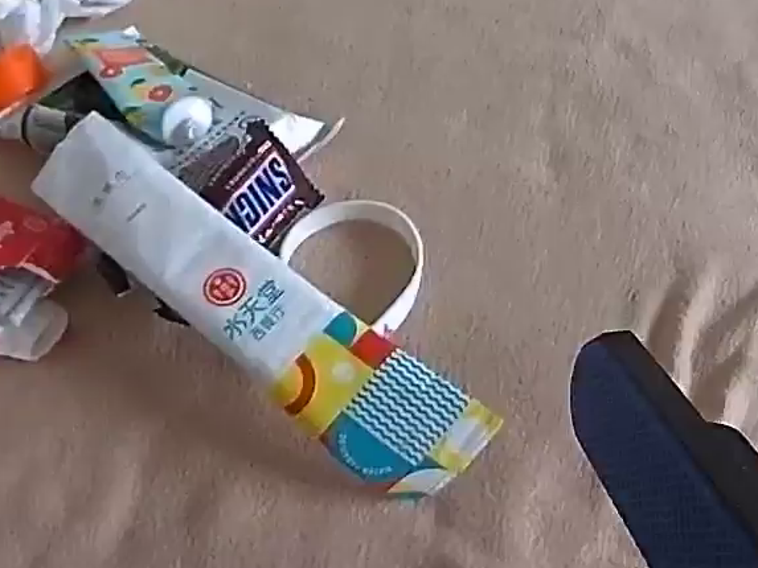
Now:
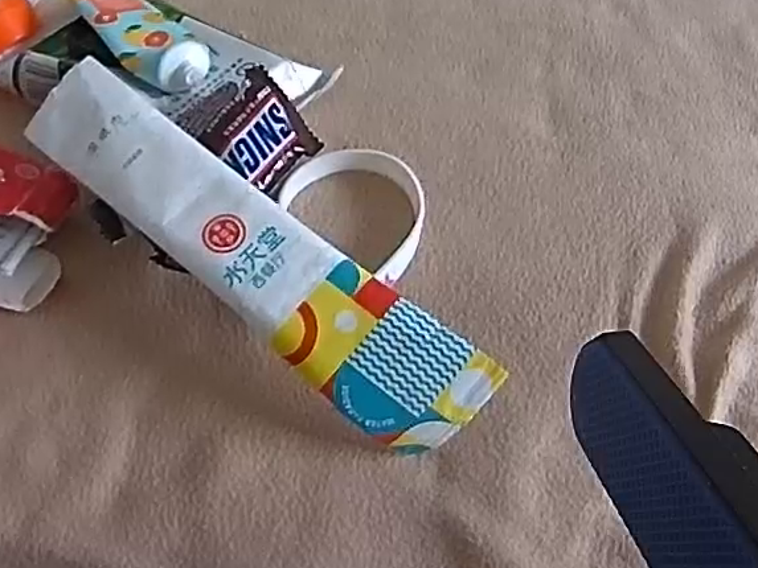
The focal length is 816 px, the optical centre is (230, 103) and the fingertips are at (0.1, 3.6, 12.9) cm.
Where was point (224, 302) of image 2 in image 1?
[226, 354]
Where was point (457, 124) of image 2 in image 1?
[458, 172]
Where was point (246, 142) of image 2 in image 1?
[247, 196]
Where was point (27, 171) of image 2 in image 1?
[34, 224]
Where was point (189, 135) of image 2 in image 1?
[192, 189]
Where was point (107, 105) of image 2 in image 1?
[112, 159]
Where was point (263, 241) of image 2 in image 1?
[263, 294]
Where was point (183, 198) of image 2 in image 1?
[185, 252]
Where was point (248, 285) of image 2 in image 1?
[248, 338]
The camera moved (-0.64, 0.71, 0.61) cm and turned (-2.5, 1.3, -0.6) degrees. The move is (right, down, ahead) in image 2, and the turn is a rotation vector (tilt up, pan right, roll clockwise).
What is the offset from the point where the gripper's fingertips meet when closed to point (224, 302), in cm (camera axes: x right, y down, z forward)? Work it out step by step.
Same point in image 1: (226, 354)
Lens distortion: small
Without the rotation = (226, 354) rotated by (2.5, -1.3, 0.6) degrees = (205, 315)
Parallax in x = 205 − 224 = -19 px
Pixels from centre = 205 − 230 = -25 px
Depth = (focal length × move right − pixels from centre × move ahead) / parallax = (816 × (-0.64) − (-25) × 0.61) / (-19) = (-522.24 − (-15.25)) / (-19) = -506.99 / (-19) = 26.7 cm
Right of the camera ≈ -0.2 cm
Down from the camera ≈ 6.7 cm
Offset = (right, down, depth) − fingertips = (-0.2, 6.7, 26.7) − (0.1, 3.6, 12.9) = (-0.3, 3.1, 13.8) cm
If I closed now, would that point be between the fingertips? no
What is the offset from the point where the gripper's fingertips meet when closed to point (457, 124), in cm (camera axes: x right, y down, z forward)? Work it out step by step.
Same point in image 1: (458, 172)
Lens distortion: too large to triangulate
Depth ≈ 33.9 cm
Right of the camera ≈ 9.7 cm
Down from the camera ≈ 0.9 cm
Offset = (right, down, depth) − fingertips = (9.7, 0.9, 33.9) − (0.1, 3.6, 12.9) = (9.6, -2.7, 21.0) cm
If I closed now, would that point be between the fingertips? no
